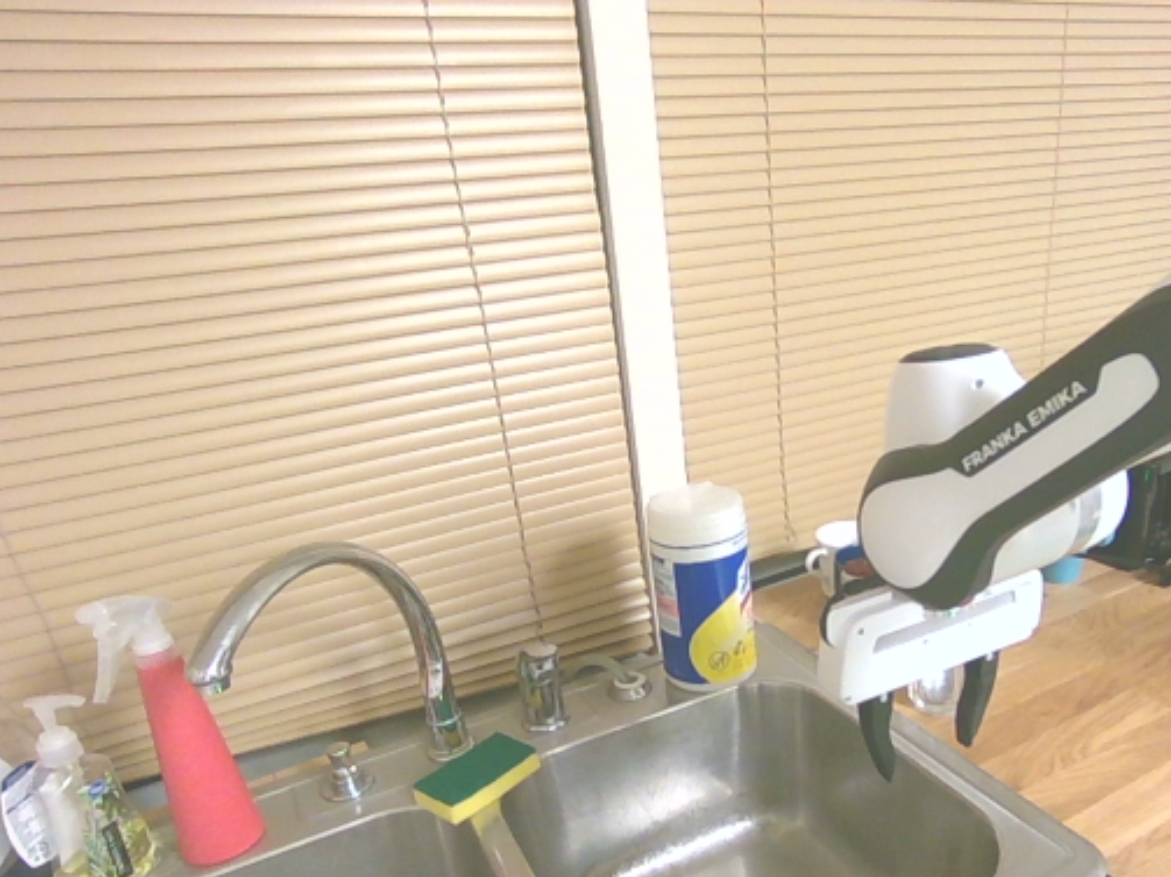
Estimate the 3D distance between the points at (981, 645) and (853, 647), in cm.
12.8
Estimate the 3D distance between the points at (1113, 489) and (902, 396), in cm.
15.3
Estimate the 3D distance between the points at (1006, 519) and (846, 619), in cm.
20.8
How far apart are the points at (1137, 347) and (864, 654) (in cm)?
33.3
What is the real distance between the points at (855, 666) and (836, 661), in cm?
1.5
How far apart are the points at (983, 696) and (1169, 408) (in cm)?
41.3
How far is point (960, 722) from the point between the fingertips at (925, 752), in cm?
4.3
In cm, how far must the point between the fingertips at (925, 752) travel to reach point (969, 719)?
4.7
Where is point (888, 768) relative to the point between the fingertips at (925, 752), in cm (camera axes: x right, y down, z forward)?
-3.7, 0.7, -3.1
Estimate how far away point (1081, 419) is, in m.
0.449
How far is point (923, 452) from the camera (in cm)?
53.8
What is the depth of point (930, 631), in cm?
71.8
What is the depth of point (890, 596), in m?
0.699
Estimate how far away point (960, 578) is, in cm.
53.5
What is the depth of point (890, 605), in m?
0.691
